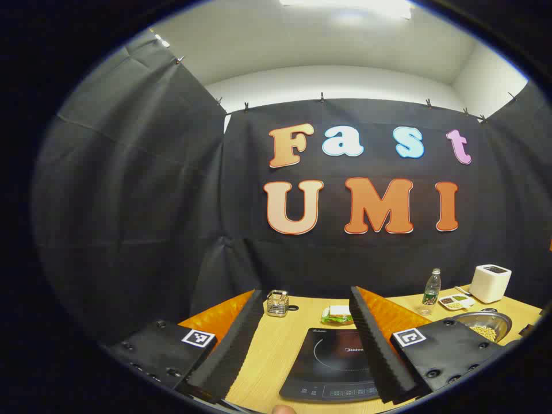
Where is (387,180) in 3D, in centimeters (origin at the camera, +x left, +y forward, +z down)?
(-58.2, 83.5, -16.6)

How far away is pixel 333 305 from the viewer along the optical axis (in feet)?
2.258

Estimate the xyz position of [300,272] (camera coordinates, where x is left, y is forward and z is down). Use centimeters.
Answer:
(-12.3, 92.5, 39.8)

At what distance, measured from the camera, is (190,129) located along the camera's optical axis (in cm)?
81.6

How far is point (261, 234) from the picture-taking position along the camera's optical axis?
1.027 m

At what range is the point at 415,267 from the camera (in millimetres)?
713

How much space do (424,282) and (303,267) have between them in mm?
701

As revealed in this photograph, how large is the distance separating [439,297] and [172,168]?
1431 millimetres

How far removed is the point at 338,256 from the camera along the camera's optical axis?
0.869 metres

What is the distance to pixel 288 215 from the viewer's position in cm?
98.1

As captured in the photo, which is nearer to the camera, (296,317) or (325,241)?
(296,317)

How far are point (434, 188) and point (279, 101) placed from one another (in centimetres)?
125.4

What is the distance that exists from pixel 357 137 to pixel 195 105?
95.6 cm

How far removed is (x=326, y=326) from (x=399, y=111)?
4.634 feet

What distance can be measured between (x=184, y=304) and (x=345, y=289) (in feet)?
2.733

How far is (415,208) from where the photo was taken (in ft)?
2.496

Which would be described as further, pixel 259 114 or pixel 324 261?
pixel 259 114

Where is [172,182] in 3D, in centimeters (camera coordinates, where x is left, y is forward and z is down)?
(47.5, 74.0, -12.5)

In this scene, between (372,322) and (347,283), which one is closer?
(372,322)

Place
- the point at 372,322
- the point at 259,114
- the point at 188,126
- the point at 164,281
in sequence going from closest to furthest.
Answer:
1. the point at 372,322
2. the point at 164,281
3. the point at 188,126
4. the point at 259,114

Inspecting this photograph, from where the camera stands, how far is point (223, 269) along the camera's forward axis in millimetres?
996

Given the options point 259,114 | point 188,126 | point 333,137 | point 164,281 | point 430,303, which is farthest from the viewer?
point 259,114

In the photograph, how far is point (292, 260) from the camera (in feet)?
3.105
